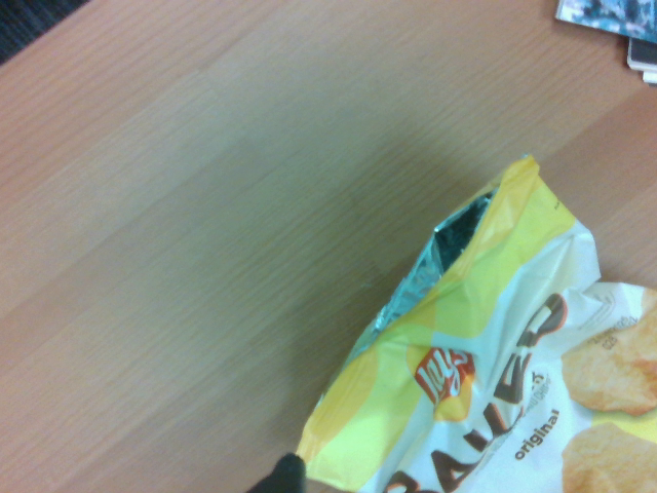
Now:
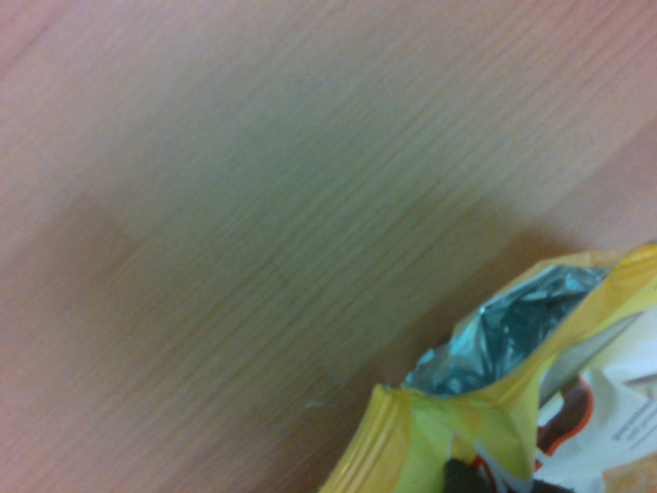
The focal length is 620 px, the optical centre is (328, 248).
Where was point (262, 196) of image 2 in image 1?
[347, 149]
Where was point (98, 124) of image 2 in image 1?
[257, 97]
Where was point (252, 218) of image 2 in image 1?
[340, 162]
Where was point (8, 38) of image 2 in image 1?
[212, 43]
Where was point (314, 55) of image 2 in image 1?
[388, 67]
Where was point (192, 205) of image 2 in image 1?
[305, 150]
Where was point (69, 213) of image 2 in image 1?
[233, 147]
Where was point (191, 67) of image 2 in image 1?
[314, 68]
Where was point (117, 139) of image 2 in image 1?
[267, 106]
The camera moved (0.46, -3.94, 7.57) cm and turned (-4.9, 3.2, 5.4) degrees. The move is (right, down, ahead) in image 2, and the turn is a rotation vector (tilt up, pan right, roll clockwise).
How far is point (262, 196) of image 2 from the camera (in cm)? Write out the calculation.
Match in image 1: (347, 149)
Lens distortion: small
Without the rotation = (347, 149) rotated by (4.9, -3.2, -5.4) degrees = (300, 94)
Parallax in y = 94 - 196 = -102 px
Pixels from centre = 94 - 248 = -154 px
Depth = (focal length * move down - pixels from centre * move ahead) / parallax = (620 * (-3.94) - (-154) * 7.57) / (-102) = (-2442.8 - (-1165.78)) / (-102) = -1277.02 / (-102) = 12.5 cm
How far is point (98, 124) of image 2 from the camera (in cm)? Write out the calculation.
Match in image 1: (257, 97)
Lens distortion: small
Without the rotation = (257, 97) rotated by (4.9, -3.2, -5.4) degrees = (203, 47)
Parallax in x = 203 - 98 = 105 px
Pixels from centre = 203 - 328 = -125 px
Depth = (focal length * move right - pixels from centre * move ahead) / parallax = (620 * 0.46 - (-125) * 7.57) / 105 = (285.2 - (-946.25)) / 105 = 1231.45 / 105 = 11.7 cm
